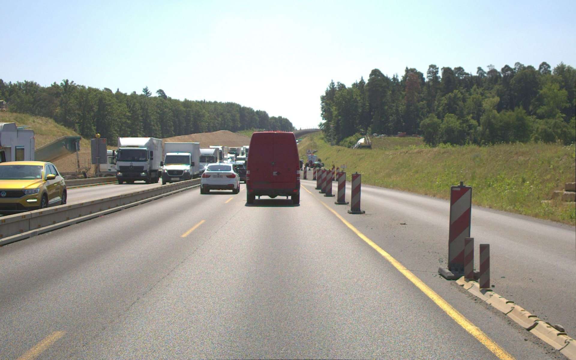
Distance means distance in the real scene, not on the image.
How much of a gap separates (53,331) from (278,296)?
3.14 metres

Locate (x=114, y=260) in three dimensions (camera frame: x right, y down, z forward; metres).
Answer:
(-2.66, 1.29, 15.94)

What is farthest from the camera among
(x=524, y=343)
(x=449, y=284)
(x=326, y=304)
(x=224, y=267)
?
(x=224, y=267)

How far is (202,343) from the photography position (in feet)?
28.5

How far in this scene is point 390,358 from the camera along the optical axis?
821 centimetres

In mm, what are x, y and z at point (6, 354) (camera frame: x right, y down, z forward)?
(-2224, 1407, 8179)

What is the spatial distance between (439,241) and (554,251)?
8.18 feet

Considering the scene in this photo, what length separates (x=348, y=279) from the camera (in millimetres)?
13567

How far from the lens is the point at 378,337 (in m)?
9.08

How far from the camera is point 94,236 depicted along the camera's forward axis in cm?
2091

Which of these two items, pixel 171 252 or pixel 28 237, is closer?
pixel 171 252

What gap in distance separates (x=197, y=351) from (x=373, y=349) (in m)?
1.44

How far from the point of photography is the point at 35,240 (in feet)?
64.8

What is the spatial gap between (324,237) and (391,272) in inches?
267

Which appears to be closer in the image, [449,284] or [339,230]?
[449,284]

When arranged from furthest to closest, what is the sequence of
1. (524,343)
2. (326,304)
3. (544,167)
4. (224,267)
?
1. (544,167)
2. (224,267)
3. (326,304)
4. (524,343)

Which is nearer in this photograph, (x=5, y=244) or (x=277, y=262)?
(x=277, y=262)

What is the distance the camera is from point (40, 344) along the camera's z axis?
8.65m

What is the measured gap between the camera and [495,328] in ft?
31.6

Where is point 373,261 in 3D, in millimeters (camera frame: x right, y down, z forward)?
(1370, 1324, 16086)

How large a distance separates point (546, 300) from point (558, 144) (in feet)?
163

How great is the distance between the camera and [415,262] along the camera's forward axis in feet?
52.0

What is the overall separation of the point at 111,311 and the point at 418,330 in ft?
10.8
